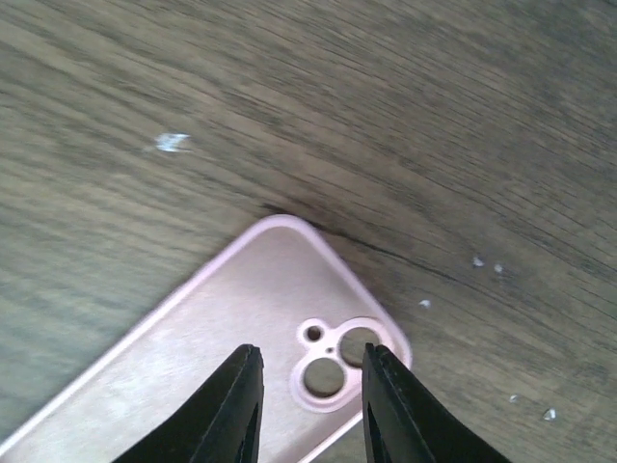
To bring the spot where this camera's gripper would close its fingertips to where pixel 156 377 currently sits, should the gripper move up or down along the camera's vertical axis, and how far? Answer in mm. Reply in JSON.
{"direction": "down", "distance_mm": 19}

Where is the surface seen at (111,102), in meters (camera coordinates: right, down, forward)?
(-0.066, -0.043, 0.126)

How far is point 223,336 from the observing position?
0.445 ft

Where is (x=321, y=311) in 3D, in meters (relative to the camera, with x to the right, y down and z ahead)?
(0.005, 0.029, 0.138)

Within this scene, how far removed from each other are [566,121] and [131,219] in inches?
6.28

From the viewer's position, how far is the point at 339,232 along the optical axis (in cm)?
13.5

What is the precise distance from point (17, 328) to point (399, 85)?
16.0 centimetres

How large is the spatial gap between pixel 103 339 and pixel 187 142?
0.077 metres

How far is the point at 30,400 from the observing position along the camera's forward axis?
0.137 metres

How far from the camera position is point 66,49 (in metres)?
0.123

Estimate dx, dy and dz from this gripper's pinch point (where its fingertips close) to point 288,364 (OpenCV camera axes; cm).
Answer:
(-0.8, 1.5, 4.4)

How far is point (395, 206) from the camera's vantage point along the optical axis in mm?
135

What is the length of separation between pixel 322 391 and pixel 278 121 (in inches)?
3.96

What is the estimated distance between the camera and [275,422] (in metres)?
0.142

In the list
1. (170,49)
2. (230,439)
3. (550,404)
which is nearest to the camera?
(230,439)

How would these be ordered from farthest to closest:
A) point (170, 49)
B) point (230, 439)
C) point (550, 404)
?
1. point (550, 404)
2. point (170, 49)
3. point (230, 439)

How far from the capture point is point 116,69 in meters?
0.125

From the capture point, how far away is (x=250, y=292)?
135mm

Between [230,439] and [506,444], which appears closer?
[230,439]

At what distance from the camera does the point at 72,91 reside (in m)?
0.125

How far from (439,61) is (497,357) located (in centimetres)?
11.2

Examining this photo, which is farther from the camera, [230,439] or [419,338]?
[419,338]

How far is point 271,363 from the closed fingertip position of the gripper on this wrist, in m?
0.048

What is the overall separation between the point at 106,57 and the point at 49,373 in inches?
4.48

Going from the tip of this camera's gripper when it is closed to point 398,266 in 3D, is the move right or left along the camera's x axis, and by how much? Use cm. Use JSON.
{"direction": "right", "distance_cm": 3.2}

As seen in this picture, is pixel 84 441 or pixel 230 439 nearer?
pixel 230 439

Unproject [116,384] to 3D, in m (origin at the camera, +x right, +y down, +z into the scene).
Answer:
(-0.069, 0.056, 0.136)
